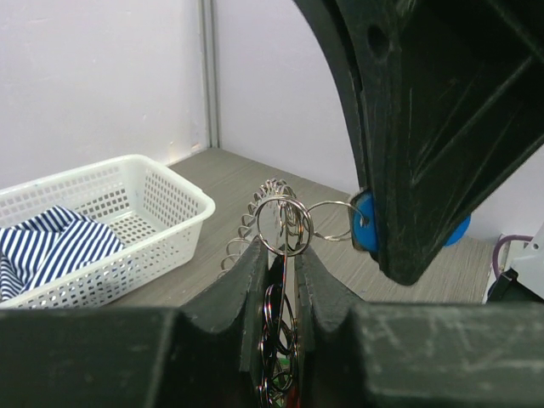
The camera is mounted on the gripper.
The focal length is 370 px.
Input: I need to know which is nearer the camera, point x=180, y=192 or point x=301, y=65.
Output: point x=180, y=192
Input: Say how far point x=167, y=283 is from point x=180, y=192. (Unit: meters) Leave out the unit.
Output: 0.15
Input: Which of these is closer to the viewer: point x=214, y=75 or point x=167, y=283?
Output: point x=167, y=283
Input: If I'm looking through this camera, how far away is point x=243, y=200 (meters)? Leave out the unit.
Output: 0.77
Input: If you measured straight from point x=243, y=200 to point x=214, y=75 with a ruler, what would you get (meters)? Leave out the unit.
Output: 0.36
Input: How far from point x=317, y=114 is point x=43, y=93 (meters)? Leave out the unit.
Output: 0.52
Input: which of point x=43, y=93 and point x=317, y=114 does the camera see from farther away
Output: point x=317, y=114
